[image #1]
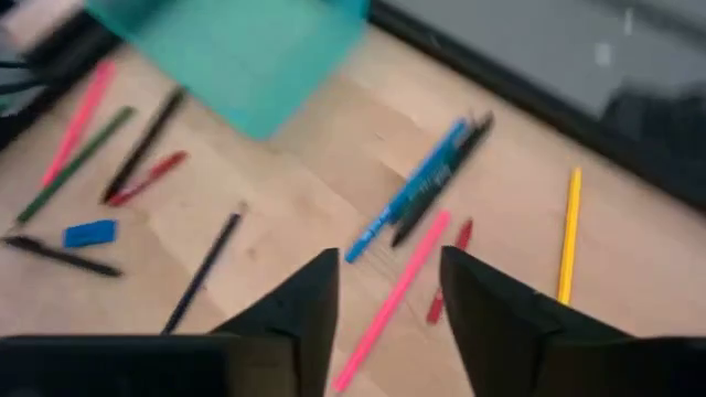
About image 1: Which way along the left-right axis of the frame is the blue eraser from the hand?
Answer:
left
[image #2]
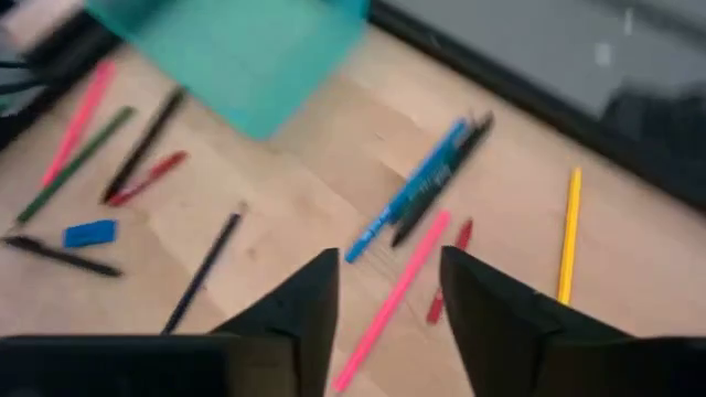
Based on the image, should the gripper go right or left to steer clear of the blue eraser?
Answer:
right
